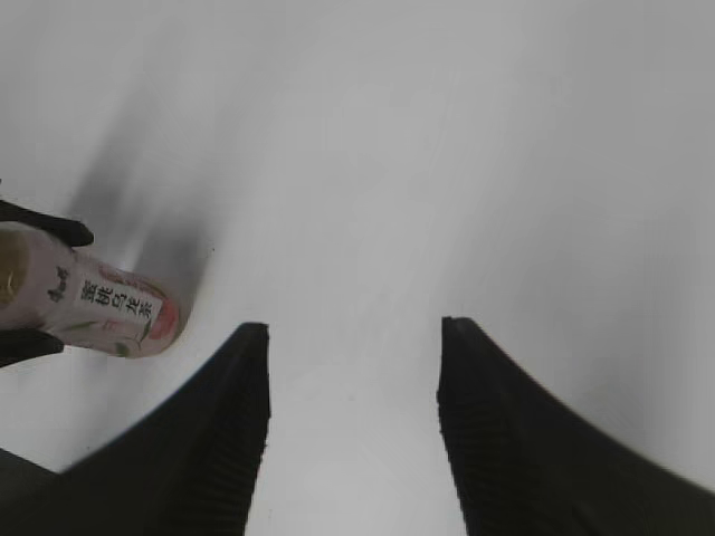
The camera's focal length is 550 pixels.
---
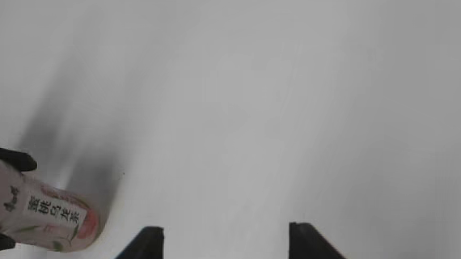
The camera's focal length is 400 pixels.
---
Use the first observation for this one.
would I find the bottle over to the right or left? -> left
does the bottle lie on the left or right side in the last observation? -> left
